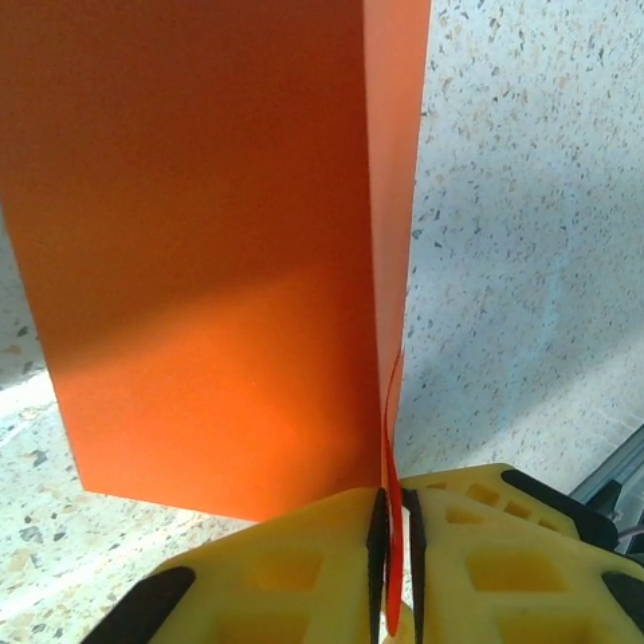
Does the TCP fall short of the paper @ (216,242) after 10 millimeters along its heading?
yes
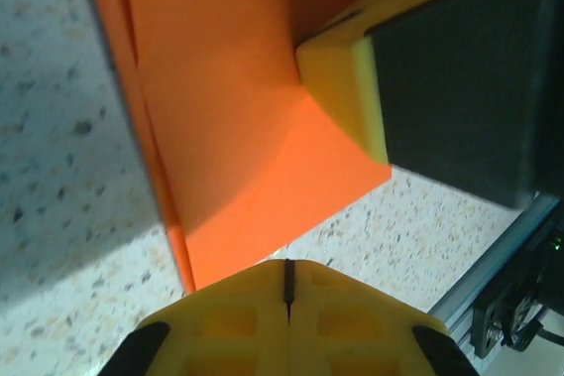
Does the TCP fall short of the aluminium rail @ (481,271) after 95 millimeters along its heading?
yes
